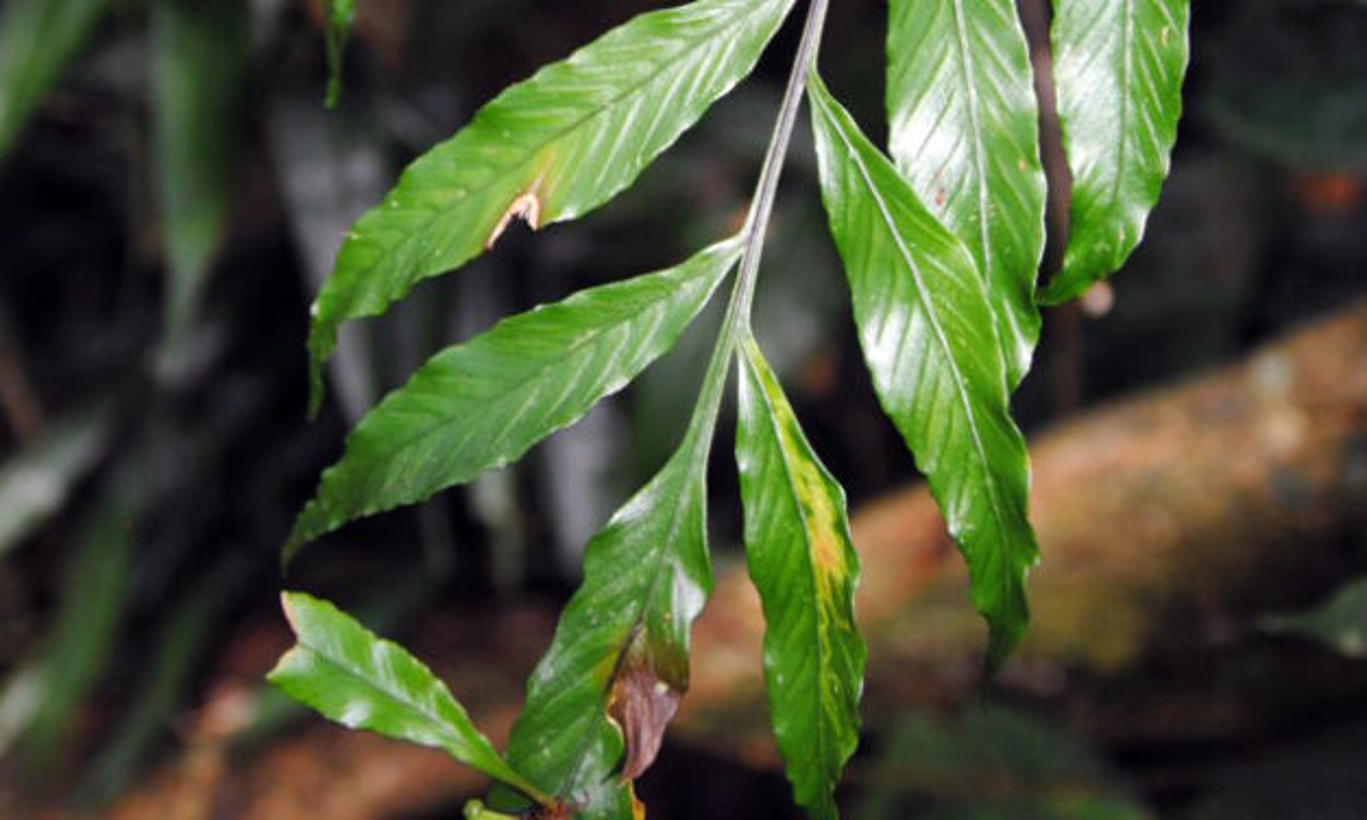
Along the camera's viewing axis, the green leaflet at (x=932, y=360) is 328 millimetres out.
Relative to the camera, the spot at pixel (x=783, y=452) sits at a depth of 336 millimetres.
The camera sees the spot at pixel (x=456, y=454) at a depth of 338 millimetres.
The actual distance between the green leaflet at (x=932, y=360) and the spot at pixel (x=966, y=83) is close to 45 millimetres.
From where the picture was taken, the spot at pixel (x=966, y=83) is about 330 millimetres away.
